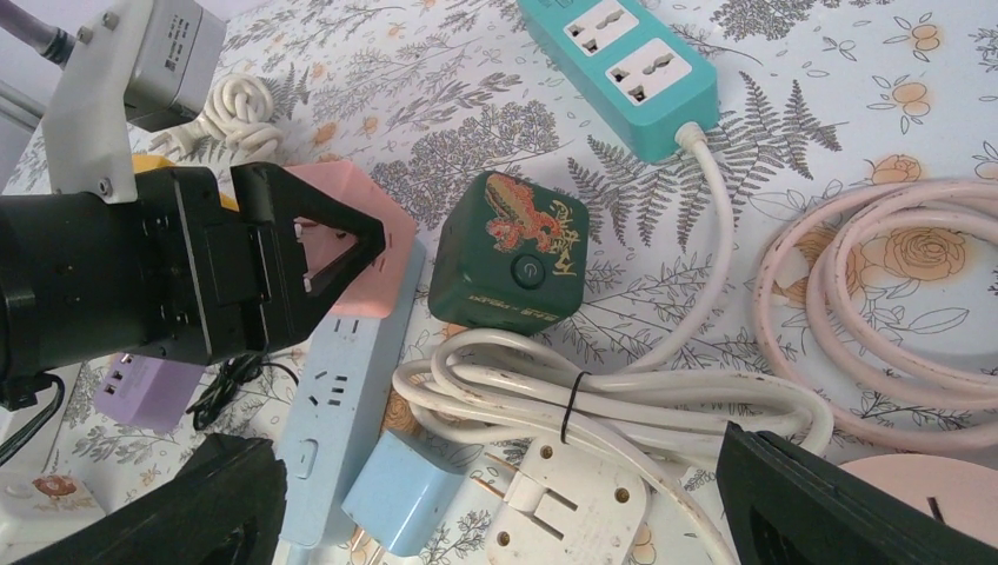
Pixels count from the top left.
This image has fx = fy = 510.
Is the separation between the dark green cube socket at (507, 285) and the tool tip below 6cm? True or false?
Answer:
false
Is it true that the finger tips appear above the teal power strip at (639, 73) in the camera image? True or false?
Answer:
False.
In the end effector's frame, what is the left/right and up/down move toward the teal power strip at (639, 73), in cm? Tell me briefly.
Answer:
Move 6.5cm to the right and 6.0cm up.
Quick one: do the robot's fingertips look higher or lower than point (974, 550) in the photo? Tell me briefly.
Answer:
The robot's fingertips are higher in the photo.
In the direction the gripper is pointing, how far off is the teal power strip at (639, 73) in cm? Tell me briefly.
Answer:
Still 21.6cm.
